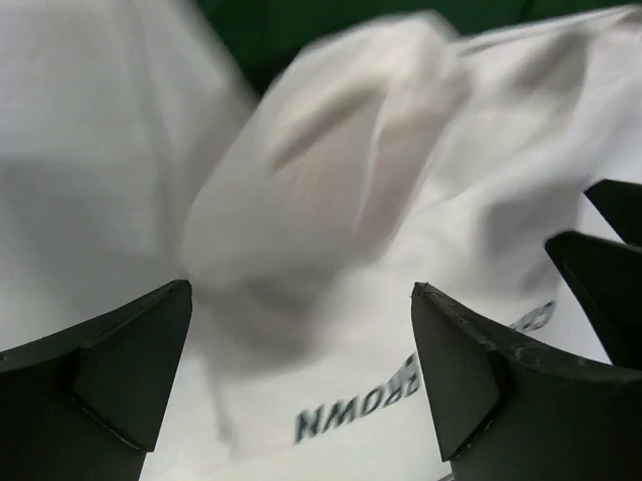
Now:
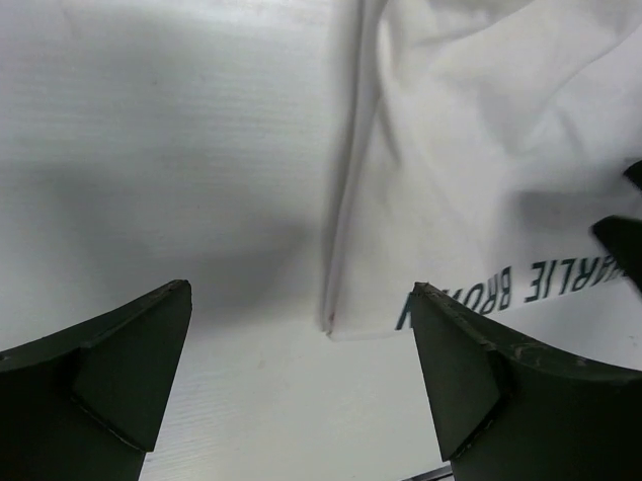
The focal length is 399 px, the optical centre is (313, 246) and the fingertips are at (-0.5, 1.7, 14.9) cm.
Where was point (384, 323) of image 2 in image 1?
[282, 435]
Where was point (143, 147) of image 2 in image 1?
out of view
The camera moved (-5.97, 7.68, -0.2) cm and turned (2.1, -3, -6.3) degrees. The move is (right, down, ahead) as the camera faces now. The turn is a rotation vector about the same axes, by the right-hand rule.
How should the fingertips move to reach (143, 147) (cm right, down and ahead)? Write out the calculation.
Same point in image 1: out of view, so can't triangulate
Depth ≈ 16.0 cm
Right of the camera = (x − centre x) × depth ÷ focal length = (143 − 313) × 16.0 ÷ 399 = -6.8 cm
Down from the camera = (y − centre y) × depth ÷ focal length = (147 − 246) × 16.0 ÷ 399 = -4.0 cm
From the fingertips = (right, down, depth) − fingertips = (-6.8, -4.0, 16.0) − (-0.5, 1.7, 14.9) = (-6.3, -5.7, 1.1) cm
If I closed now, would that point be between the fingertips? no
